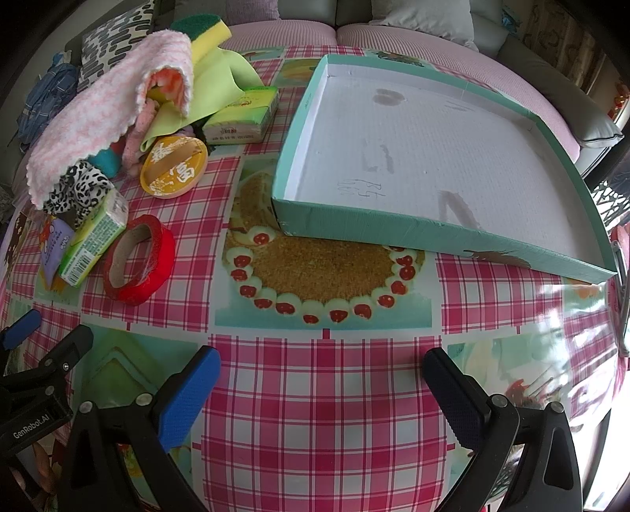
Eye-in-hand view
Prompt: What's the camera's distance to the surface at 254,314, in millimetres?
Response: 116 mm

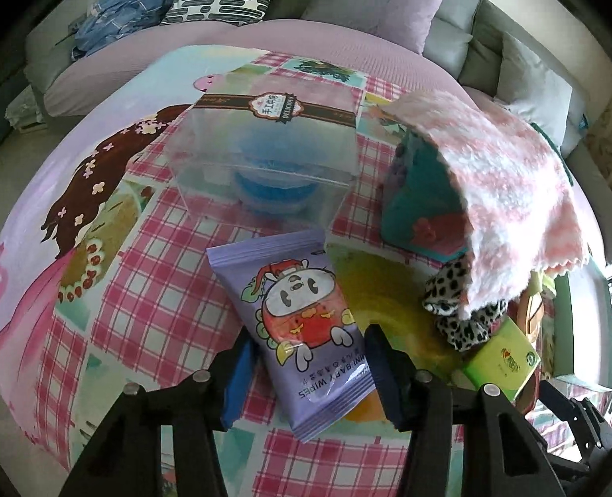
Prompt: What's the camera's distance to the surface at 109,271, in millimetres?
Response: 116 mm

